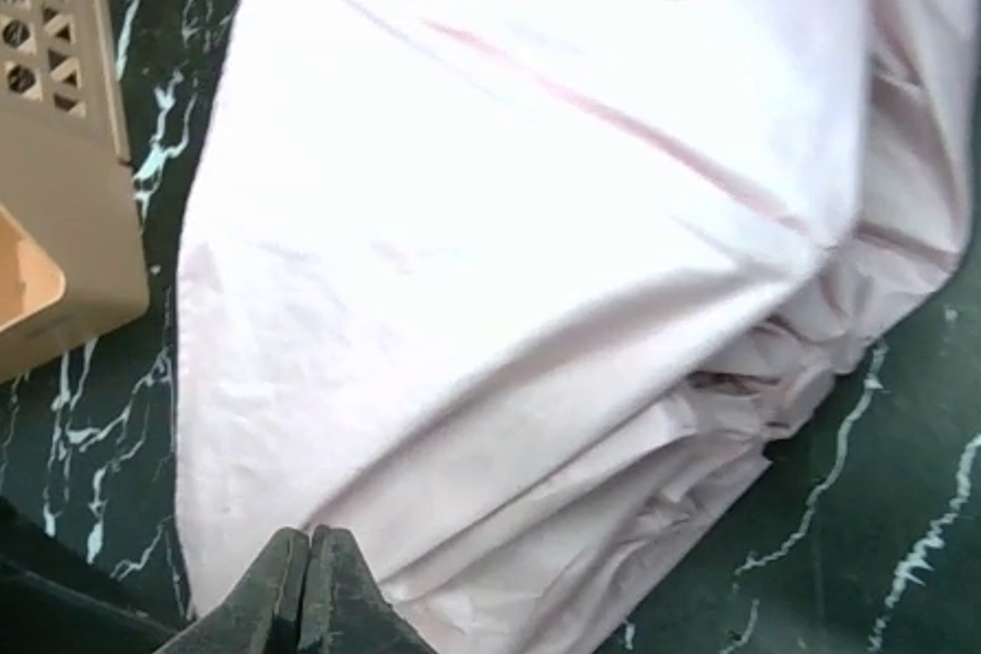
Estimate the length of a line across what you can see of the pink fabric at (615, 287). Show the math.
Physical size ~ 17.9 cm
Edges: (178, 287), (938, 287)
Size in the image = 938 - 178 = 760 px
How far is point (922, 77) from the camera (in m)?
0.197
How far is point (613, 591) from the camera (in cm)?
24.4
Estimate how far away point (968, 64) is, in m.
0.209
